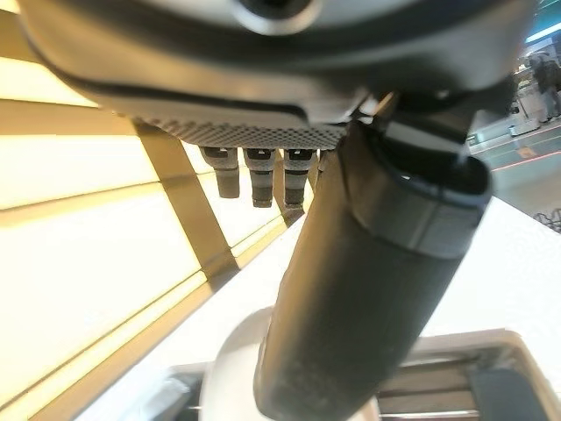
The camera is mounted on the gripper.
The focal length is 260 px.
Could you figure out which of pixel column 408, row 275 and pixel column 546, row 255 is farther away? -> pixel column 546, row 255
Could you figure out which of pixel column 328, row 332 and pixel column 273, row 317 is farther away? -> pixel column 273, row 317
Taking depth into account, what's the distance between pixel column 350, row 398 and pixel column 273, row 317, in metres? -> 0.035 m
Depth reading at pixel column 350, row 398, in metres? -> 0.086 m
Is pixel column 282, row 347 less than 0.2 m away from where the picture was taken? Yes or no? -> yes
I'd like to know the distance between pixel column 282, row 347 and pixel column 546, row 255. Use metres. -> 0.323 m
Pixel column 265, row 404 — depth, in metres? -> 0.097 m
